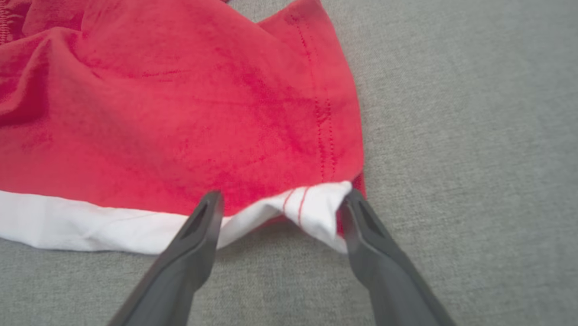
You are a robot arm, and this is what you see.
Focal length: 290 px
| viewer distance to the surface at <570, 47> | 123 millimeters |
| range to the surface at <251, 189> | 126 millimeters |
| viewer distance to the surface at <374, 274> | 78 millimeters |
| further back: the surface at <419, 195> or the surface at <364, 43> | The surface at <364, 43> |
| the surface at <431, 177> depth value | 118 millimeters |
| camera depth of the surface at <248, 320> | 112 millimeters |
